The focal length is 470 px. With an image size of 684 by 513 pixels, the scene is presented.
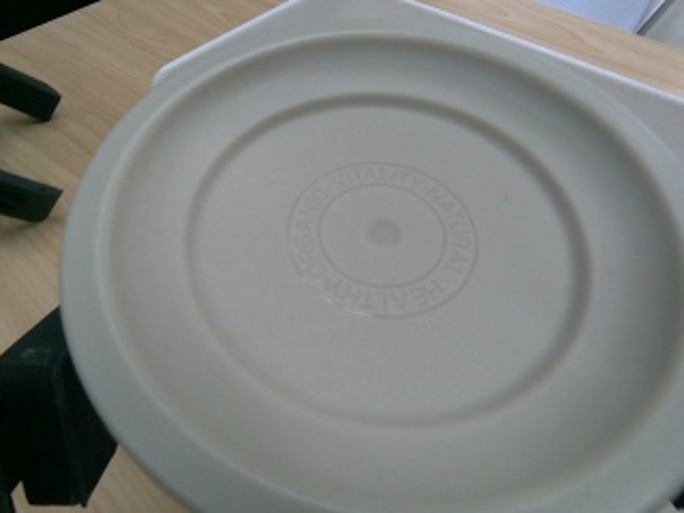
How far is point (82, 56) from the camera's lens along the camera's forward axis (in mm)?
356

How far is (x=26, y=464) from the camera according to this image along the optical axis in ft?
0.208

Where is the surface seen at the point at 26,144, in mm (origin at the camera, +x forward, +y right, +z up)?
(292, -208, 74)

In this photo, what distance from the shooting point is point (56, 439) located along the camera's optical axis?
0.063 metres

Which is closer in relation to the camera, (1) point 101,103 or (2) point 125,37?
(1) point 101,103

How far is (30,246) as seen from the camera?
24.1cm

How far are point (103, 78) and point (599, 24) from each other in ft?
1.346

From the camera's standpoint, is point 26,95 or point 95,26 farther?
point 95,26

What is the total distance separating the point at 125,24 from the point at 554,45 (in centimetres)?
36.0

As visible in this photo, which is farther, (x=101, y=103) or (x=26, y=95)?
(x=101, y=103)

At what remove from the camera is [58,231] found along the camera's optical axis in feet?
0.815

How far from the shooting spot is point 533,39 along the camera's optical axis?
0.391 m

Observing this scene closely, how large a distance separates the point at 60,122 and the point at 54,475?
1.021 ft

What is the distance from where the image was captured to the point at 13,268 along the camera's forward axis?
0.232 meters

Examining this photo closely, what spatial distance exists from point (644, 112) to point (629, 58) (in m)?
0.234

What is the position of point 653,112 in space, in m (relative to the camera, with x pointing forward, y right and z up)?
(0.190, 0.122, 0.057)

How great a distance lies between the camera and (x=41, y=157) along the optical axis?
0.935ft
